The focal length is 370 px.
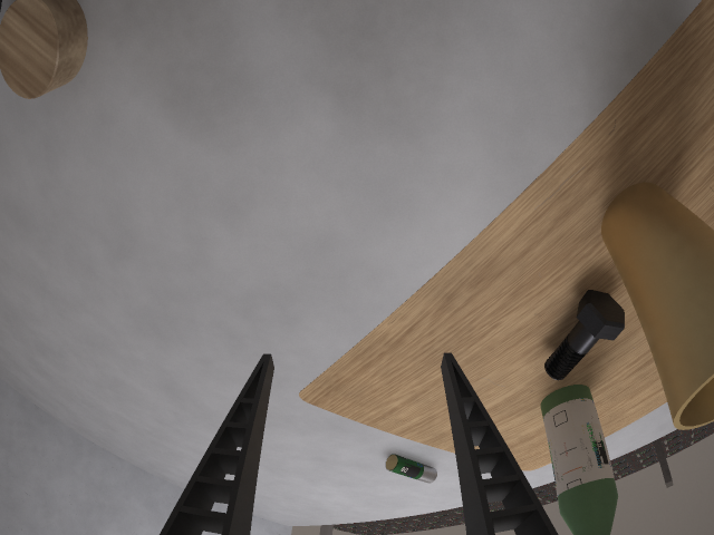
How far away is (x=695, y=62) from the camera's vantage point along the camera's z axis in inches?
4.27

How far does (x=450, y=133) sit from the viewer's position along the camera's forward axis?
15.7 centimetres

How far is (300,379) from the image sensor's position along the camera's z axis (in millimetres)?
295

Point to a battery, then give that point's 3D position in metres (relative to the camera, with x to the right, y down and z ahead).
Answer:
(411, 468), at (0.062, 0.231, 0.378)

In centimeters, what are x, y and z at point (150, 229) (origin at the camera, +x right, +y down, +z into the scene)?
(-13.0, -2.4, 20.7)

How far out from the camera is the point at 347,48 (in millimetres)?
136

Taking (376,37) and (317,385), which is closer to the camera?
(376,37)

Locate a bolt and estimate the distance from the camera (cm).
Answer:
(592,324), 19.2 cm

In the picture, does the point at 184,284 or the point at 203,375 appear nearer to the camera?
the point at 184,284

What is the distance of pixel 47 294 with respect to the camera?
0.874 feet

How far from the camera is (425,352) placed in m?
0.258

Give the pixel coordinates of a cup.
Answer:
(668,292)

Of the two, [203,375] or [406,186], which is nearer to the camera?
[406,186]

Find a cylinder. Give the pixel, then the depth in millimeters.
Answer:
(41, 45), 109 millimeters

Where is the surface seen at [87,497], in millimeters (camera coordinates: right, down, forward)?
(-544, 466, 504)

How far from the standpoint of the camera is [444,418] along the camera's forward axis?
1.054ft

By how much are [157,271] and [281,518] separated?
789mm

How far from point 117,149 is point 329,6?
13.9 centimetres

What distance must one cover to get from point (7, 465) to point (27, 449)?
0.060m

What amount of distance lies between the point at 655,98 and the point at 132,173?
0.283 m

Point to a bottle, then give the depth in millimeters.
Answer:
[580, 460], 226 millimeters

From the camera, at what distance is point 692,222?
0.388 feet
